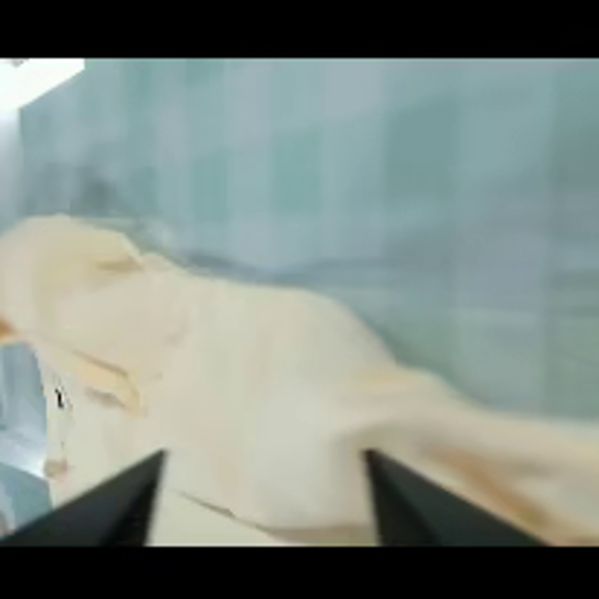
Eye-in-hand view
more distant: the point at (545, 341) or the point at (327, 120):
The point at (327, 120)
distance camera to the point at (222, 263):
0.407 metres
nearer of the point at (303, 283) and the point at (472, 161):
The point at (472, 161)
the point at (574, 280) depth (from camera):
0.248 metres
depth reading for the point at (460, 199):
0.281 metres
